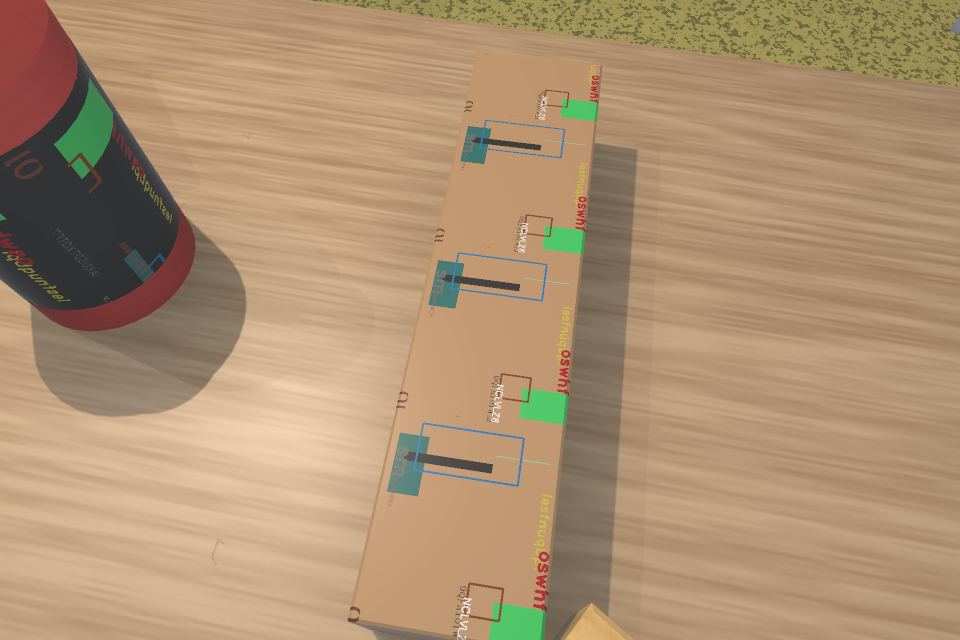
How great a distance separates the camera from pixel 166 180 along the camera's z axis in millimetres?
259

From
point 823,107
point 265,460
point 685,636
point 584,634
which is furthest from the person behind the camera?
point 823,107

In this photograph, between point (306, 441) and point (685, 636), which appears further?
point (306, 441)

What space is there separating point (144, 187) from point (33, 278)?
1.63 inches

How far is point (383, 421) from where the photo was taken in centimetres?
21.3

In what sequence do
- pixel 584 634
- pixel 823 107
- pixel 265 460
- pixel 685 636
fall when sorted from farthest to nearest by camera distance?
pixel 823 107
pixel 265 460
pixel 685 636
pixel 584 634

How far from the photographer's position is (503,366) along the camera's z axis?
0.18m

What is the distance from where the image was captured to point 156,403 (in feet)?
0.71

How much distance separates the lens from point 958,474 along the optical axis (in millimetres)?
205

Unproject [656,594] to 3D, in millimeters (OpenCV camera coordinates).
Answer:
(50, 78, 189)

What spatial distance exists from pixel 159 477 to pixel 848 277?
0.789ft

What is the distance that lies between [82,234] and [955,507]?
0.27 metres

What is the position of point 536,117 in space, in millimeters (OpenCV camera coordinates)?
(19, -67, 222)

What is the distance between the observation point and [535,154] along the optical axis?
8.43 inches

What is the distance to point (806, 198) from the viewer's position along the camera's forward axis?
10.00 inches

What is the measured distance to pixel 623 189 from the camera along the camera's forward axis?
25.6cm

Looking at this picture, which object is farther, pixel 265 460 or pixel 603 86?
pixel 603 86

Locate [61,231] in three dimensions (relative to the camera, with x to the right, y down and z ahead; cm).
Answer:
(-11.6, -2.5, 18.5)

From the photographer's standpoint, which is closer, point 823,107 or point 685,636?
point 685,636

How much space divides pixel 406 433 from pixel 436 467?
12 mm

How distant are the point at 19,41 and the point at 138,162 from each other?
52 mm

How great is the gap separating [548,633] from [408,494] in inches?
2.38

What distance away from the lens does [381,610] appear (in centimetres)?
15.2
